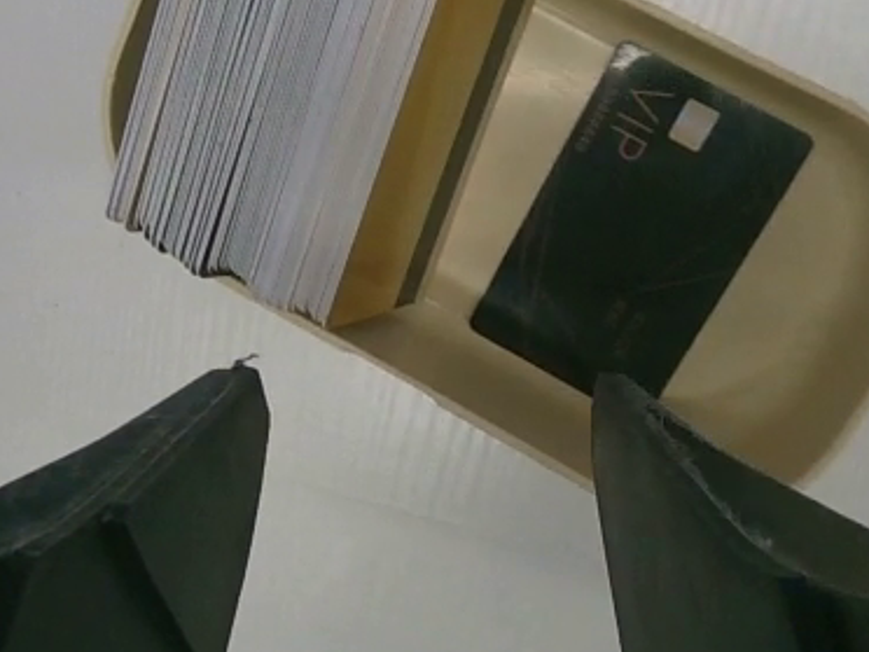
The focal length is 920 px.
**Question:** Could the gripper sweep through the whole right half of the photo and hit the part of the beige tray @ 863,349?
**Answer:** Yes

**Question:** Suppose someone nudged the black card @ 641,241 closer to the gripper. In the camera's view, would it shift right or left?
**Answer:** Left

**Question:** If the black card @ 641,241 were dragged vertically to the bottom of the photo, would the bottom-right quarter contain it?
**Answer:** Yes

